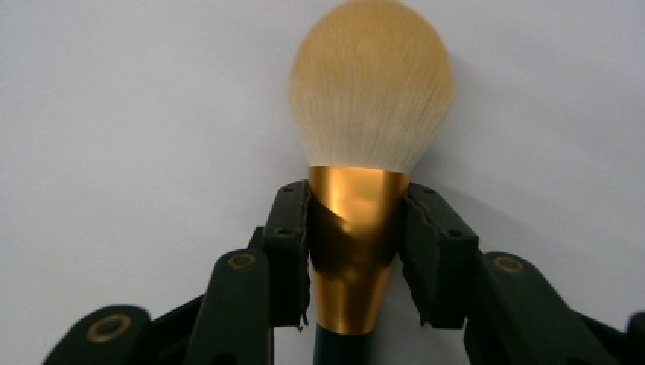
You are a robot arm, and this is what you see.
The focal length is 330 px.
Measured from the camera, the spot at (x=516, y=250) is 4.4 inches away.
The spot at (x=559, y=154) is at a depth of 4.5 inches.
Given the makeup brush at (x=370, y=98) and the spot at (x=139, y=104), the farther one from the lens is the spot at (x=139, y=104).
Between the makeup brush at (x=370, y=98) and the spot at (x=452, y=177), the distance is 2.4 inches.
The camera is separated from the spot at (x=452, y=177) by 4.6 inches.
